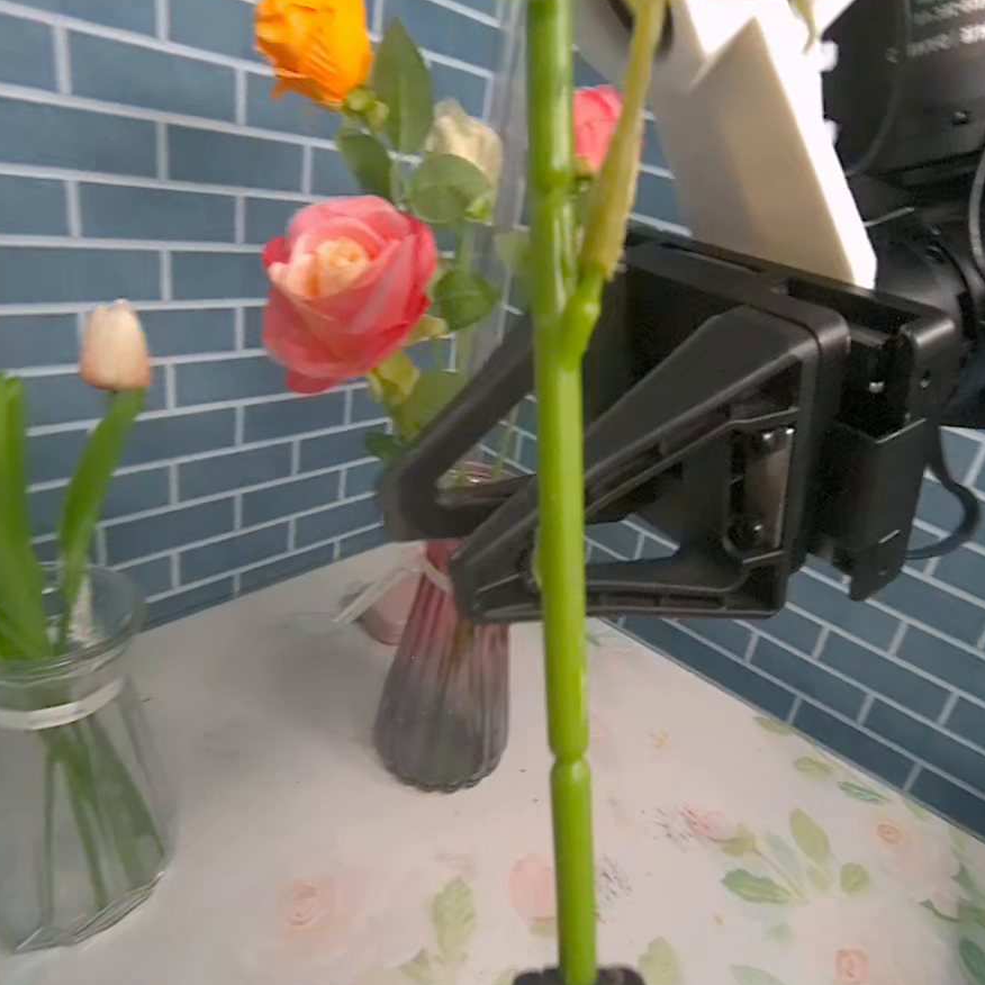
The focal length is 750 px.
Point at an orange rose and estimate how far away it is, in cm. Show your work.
Pixel: (310, 17)
Opposite edges: (257, 44), (365, 27)
Apparent size = √((365 - 257)² + (44 - 27)²) = 109 px
True size ≈ 5.8 cm
Depth = focal length · true size / apparent size = 750 · 5.8 / 109 = 39.9 cm
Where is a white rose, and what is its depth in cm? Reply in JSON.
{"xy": [880, 983], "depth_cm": 51.9}
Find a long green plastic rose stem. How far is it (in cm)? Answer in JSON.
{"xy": [580, 931], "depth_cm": 8.8}
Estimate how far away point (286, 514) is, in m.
0.78
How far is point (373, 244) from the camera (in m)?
0.31
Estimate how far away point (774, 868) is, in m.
0.58
